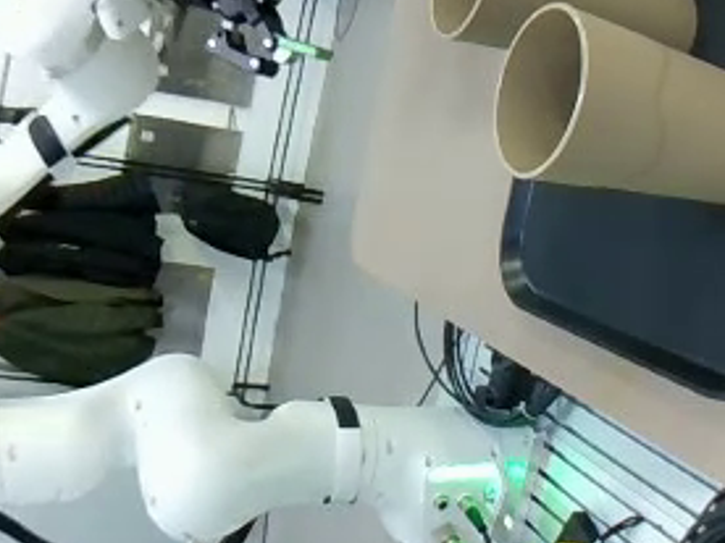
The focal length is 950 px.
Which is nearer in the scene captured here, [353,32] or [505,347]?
[505,347]

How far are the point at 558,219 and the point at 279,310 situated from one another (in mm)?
3790

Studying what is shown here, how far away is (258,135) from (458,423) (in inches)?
137.64

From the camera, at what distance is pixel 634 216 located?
2.053ft

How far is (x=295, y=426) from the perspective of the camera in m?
0.97

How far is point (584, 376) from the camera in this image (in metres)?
0.66

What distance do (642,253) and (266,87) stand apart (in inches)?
151.91

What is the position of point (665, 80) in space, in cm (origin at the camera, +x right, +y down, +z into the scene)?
(14.1, -9.1, 42.4)

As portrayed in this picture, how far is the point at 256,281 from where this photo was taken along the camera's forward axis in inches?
172.70

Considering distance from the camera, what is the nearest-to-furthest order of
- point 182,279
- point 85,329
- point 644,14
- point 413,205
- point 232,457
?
point 644,14 < point 232,457 < point 413,205 < point 85,329 < point 182,279

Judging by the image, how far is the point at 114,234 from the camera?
3911 mm

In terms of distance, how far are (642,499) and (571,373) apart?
0.647ft

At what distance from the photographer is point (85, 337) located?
3.93 m

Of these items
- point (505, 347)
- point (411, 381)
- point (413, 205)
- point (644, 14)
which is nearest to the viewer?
point (644, 14)

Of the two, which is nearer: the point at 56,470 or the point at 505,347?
the point at 505,347

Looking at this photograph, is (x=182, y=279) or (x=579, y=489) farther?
(x=182, y=279)

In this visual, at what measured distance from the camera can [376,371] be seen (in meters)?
3.26

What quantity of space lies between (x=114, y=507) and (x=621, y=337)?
4102 millimetres

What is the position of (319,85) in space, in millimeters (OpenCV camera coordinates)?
(-211, -878, 4419)

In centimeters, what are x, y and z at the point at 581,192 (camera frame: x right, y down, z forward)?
(16.2, -5.9, 69.0)

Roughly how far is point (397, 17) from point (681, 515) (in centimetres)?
66.9

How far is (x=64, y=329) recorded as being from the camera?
12.839 ft

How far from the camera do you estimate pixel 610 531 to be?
823 millimetres
